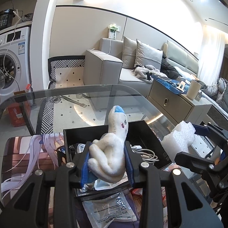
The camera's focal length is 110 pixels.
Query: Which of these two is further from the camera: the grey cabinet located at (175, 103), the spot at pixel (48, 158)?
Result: the grey cabinet located at (175, 103)
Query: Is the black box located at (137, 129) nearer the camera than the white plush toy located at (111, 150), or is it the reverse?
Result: the white plush toy
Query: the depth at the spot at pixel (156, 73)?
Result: roughly 46.4 inches
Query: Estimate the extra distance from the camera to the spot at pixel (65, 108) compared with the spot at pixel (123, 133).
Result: roughly 9.3 inches
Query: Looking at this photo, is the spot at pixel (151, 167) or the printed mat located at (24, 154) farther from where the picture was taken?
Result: the printed mat located at (24, 154)
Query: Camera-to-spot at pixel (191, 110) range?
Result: roughly 22.9 inches
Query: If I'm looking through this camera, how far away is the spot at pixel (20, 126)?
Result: roughly 8.9 inches
